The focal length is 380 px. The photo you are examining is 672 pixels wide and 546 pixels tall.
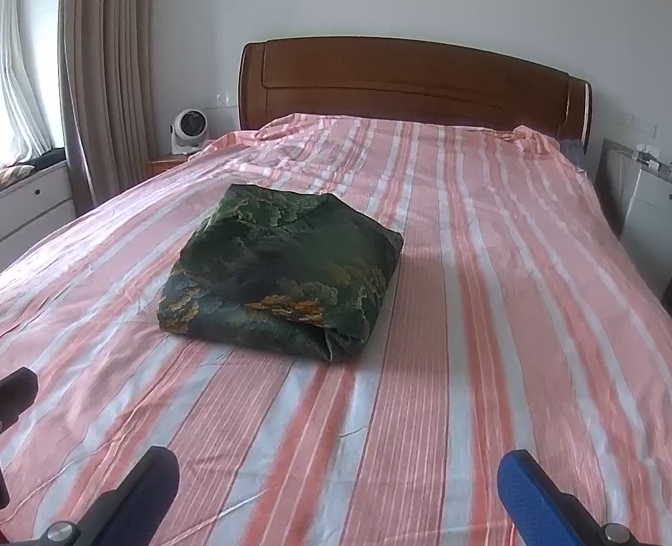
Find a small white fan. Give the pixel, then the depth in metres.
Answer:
[187,131], 2.057 metres

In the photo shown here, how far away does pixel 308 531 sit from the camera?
0.256 metres

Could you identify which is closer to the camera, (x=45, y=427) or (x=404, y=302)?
(x=45, y=427)

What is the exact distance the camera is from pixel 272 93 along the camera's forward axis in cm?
190.4

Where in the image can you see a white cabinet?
(655, 215)

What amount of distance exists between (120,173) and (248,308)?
207.1 centimetres

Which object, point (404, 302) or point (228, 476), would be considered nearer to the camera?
point (228, 476)

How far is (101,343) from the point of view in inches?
15.92

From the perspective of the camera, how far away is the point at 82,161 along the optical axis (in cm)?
169.7

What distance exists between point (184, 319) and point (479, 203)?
937mm

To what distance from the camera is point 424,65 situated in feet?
5.497

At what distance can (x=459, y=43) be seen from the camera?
5.450ft

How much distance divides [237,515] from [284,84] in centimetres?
204.0

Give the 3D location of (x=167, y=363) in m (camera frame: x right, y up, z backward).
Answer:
(-0.198, -0.099, -0.400)

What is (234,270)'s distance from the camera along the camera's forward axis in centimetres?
42.4

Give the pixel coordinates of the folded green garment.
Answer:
(285, 270)

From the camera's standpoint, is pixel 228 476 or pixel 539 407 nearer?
pixel 228 476

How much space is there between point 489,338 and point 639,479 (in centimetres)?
29.1

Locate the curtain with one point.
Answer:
[111, 44]

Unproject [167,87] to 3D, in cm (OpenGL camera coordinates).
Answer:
(-106.3, 125.4, -205.5)

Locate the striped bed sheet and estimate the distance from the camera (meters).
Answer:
(453, 350), 0.475 meters

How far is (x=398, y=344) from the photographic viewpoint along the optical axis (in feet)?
1.569
